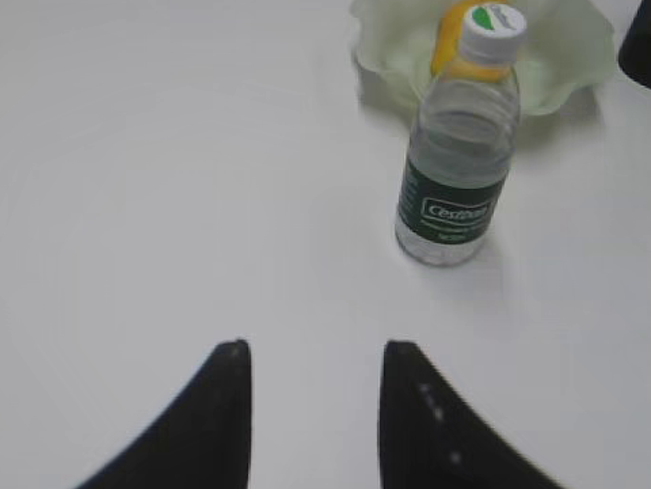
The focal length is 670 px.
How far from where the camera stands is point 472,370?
0.39m

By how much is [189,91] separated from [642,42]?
0.38 m

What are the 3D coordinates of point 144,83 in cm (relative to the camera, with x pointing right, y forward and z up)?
(-15.1, 54.5, 13.4)

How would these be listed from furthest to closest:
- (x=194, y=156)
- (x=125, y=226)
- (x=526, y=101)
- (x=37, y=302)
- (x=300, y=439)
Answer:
1. (x=526, y=101)
2. (x=194, y=156)
3. (x=125, y=226)
4. (x=37, y=302)
5. (x=300, y=439)

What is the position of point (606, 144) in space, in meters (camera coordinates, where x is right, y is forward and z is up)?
(0.218, 0.526, 0.078)

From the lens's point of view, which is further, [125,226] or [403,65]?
[403,65]

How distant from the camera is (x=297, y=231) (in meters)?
0.45

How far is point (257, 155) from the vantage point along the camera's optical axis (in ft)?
1.63

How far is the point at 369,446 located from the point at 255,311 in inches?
4.12

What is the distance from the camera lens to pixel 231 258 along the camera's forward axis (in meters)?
0.43

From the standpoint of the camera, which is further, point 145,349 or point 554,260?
point 554,260

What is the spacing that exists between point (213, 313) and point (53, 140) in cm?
20.3

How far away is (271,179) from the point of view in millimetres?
482

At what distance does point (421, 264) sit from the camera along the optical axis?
17.33 inches

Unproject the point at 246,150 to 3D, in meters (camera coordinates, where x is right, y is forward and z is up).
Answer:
(-0.060, 0.500, 0.072)

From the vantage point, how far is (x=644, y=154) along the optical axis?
0.52 metres

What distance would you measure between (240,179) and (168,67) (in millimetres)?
151

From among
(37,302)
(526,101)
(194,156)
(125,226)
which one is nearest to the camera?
(37,302)

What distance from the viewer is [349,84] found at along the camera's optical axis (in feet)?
1.83

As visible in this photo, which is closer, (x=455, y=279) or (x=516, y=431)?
(x=516, y=431)

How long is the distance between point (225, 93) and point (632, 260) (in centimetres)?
32.8

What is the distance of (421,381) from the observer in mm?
102

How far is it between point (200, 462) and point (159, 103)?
0.48m
